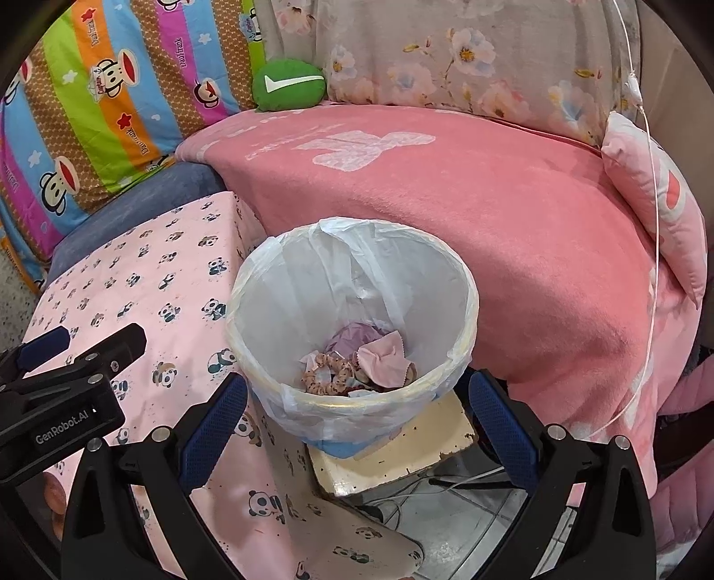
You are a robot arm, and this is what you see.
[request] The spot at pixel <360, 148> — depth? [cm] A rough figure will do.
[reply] 47
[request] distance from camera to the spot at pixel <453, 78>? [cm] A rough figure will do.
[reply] 64
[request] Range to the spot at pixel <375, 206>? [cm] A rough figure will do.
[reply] 35
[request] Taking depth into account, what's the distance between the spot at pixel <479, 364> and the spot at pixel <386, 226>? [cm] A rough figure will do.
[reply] 24
